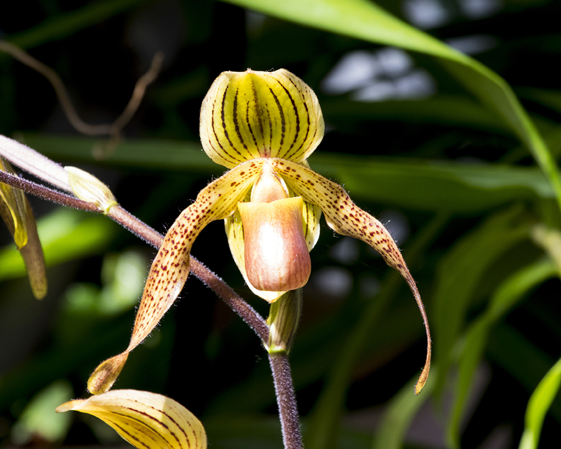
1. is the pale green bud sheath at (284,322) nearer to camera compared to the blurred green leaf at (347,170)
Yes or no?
yes
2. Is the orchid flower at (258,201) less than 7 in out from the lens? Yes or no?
no
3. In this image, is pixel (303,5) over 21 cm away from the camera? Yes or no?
yes
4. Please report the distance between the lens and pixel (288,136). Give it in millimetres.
269 mm
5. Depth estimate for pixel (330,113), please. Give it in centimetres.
60.1 cm
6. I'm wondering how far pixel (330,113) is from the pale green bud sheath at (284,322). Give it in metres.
0.370 m
